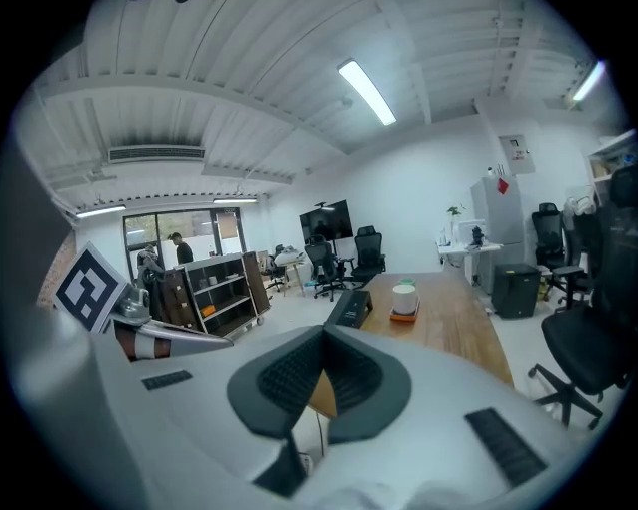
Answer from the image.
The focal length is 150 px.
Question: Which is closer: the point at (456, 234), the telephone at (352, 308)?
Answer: The telephone at (352, 308).

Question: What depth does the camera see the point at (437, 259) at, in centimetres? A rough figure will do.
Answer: 199 centimetres.

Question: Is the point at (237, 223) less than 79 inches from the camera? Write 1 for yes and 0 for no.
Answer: 0

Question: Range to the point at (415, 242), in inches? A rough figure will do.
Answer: 86 inches.

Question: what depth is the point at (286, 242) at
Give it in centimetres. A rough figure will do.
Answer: 421 centimetres.

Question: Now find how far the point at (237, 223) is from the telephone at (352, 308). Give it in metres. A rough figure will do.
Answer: 4.74 metres.

